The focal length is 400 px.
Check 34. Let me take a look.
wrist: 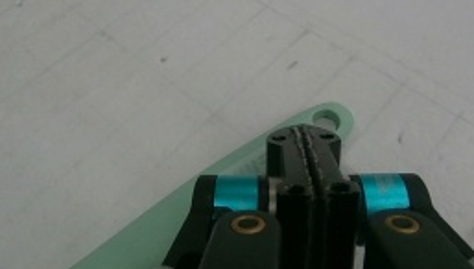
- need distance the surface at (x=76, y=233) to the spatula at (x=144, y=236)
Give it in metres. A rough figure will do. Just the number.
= 0.03
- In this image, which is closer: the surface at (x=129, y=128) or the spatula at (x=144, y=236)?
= spatula at (x=144, y=236)
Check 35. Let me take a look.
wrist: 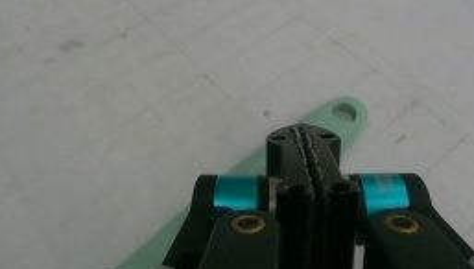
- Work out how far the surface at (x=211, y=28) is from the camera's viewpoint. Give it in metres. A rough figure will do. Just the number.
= 0.16
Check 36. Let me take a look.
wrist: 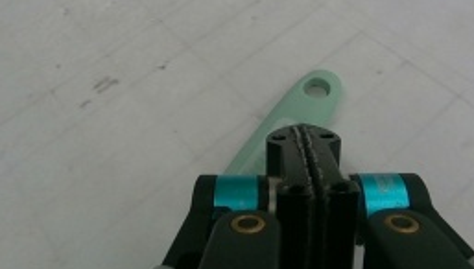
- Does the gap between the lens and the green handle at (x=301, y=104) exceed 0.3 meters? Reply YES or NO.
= NO
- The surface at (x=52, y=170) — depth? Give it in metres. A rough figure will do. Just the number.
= 0.13
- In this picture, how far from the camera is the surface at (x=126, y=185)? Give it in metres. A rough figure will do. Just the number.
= 0.12
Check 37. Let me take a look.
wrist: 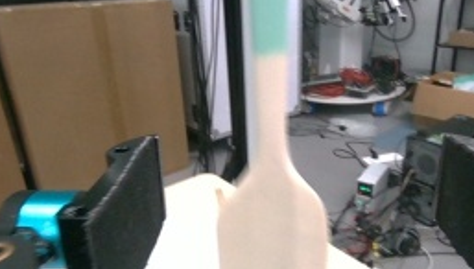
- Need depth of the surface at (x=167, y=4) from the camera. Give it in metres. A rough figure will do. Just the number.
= 2.02
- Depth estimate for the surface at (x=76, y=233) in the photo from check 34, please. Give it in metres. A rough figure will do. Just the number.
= 0.11
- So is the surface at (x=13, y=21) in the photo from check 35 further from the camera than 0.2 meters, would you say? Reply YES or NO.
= NO
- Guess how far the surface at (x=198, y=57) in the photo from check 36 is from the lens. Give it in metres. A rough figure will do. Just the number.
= 0.14
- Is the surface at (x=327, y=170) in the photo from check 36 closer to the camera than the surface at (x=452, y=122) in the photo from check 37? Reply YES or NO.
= YES
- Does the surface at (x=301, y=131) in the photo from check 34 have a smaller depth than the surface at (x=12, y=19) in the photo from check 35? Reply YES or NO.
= YES
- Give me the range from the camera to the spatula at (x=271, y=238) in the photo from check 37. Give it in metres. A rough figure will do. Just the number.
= 0.13
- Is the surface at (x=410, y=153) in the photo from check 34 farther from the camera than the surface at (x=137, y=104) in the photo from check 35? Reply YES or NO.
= NO
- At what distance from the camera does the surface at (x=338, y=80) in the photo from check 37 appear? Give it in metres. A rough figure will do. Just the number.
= 2.99
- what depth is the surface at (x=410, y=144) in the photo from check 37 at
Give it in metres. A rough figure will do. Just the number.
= 1.56
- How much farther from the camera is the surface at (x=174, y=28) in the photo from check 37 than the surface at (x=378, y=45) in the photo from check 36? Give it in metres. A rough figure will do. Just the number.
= 1.95
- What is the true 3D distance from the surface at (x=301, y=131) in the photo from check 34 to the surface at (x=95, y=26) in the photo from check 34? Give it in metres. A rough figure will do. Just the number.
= 0.10
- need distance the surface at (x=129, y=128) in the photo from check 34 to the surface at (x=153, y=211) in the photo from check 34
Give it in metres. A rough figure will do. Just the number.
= 0.03
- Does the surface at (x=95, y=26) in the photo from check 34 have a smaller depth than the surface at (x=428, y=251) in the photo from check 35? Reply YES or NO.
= NO
